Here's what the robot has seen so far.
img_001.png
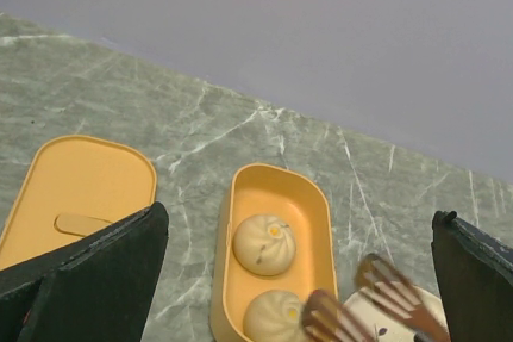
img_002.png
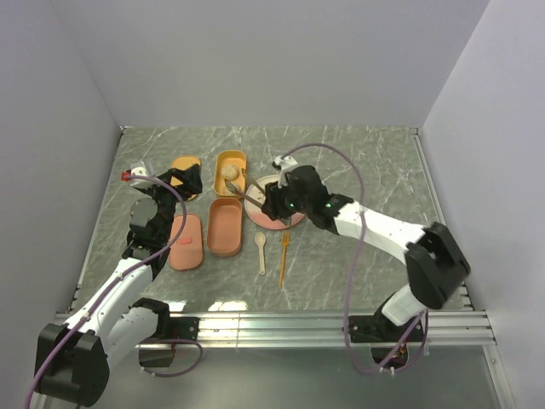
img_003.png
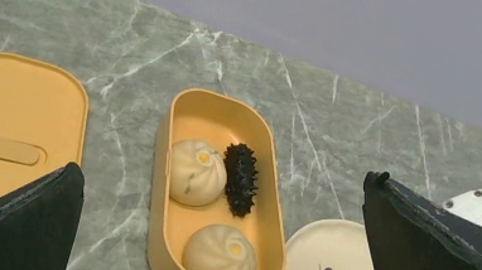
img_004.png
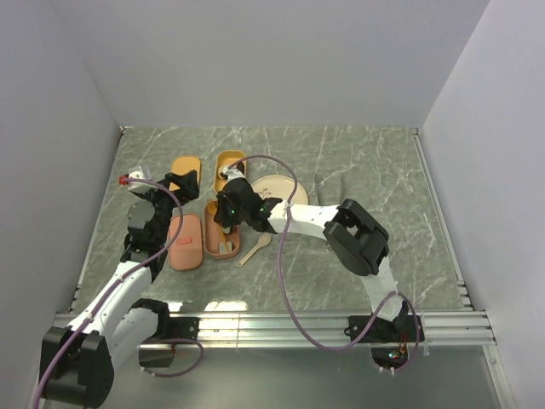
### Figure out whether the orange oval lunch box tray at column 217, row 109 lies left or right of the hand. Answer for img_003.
Left, as far as I can tell.

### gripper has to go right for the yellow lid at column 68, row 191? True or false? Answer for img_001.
false

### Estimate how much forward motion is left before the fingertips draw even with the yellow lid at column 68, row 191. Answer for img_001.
Looks like 14.8 cm.

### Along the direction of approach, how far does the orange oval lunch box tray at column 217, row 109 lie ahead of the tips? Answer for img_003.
Around 23.1 cm to go.

